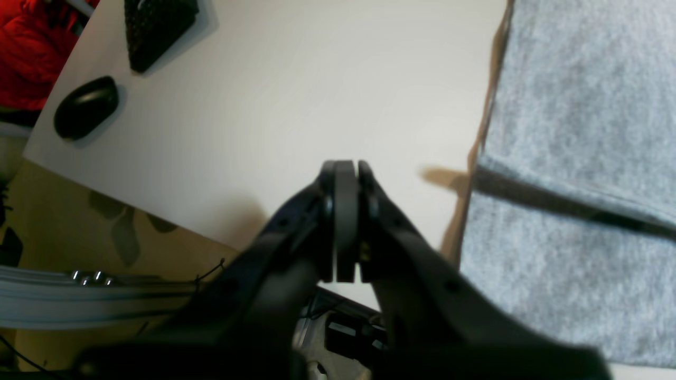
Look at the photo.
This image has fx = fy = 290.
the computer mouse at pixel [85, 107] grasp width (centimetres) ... 6.3
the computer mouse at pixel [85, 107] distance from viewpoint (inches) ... 16.1
